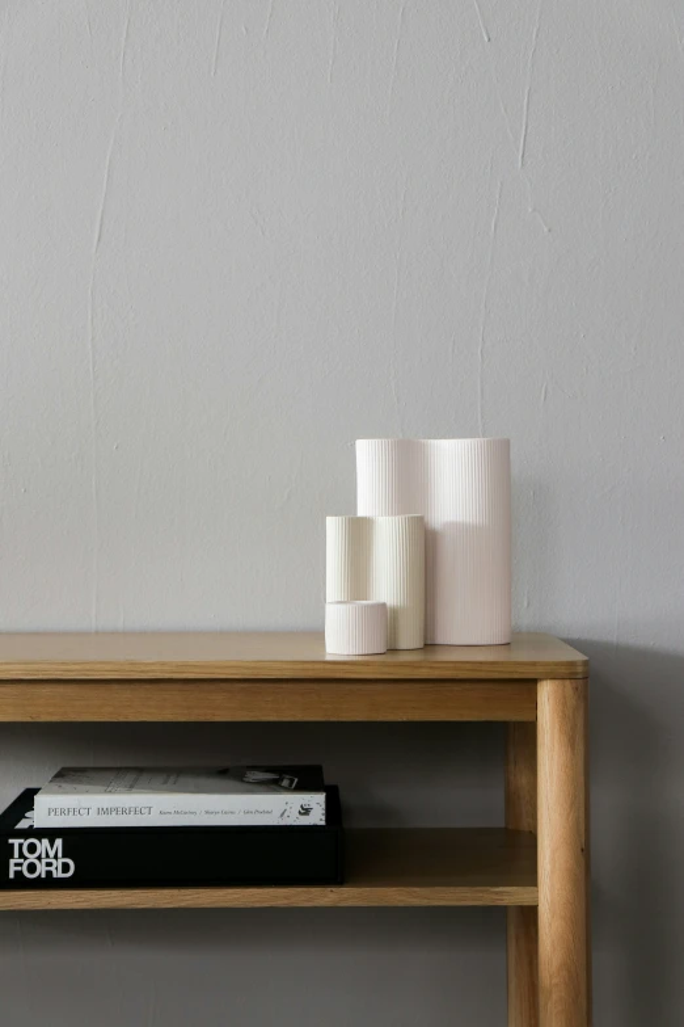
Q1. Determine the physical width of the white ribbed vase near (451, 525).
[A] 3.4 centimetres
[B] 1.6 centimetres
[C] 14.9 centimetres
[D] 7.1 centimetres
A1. [C]

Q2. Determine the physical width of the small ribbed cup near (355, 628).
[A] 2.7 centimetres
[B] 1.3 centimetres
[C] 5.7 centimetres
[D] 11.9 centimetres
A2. [C]

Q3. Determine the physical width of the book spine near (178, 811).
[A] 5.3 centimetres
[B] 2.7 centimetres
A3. [B]

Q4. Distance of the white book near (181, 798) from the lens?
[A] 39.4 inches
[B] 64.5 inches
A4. [B]

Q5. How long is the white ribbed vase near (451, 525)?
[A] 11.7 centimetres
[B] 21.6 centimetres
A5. [B]

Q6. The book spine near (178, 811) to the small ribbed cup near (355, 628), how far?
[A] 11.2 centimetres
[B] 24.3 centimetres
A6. [B]

